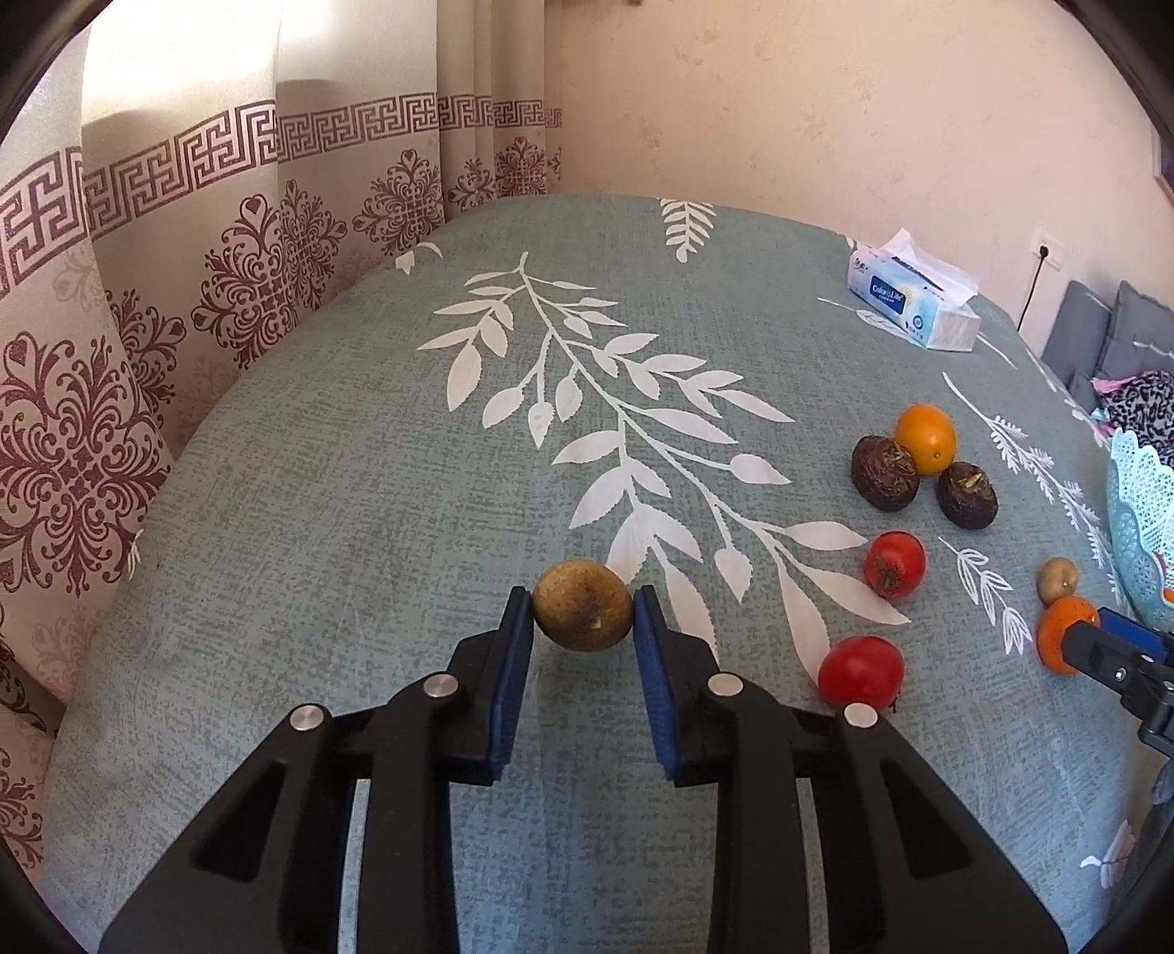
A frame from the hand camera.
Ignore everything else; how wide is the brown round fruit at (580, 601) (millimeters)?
25 mm

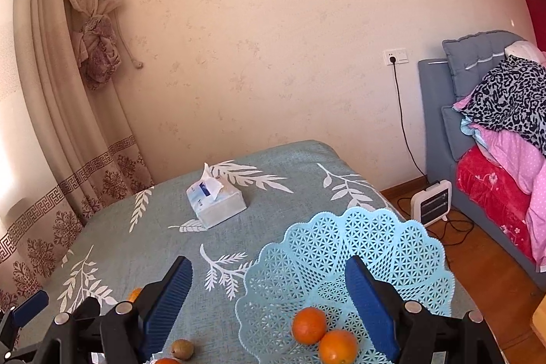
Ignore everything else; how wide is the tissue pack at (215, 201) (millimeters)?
88 mm

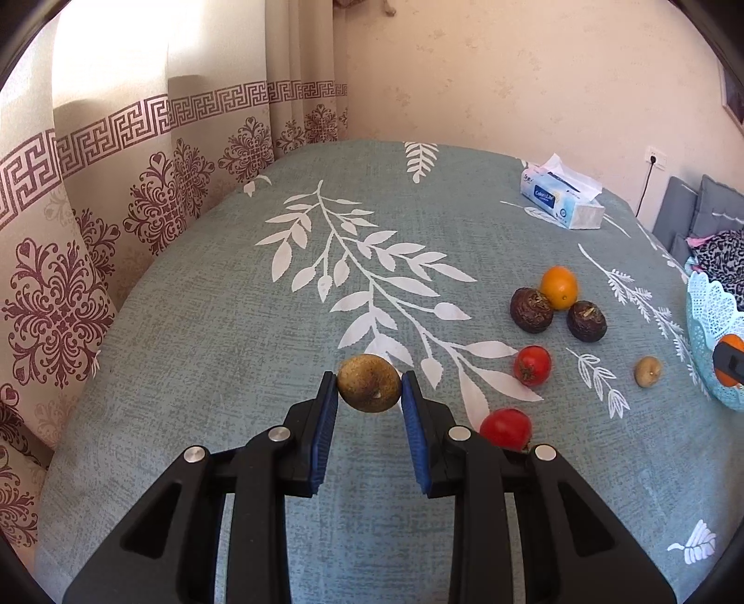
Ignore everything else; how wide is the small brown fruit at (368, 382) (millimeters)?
26 mm

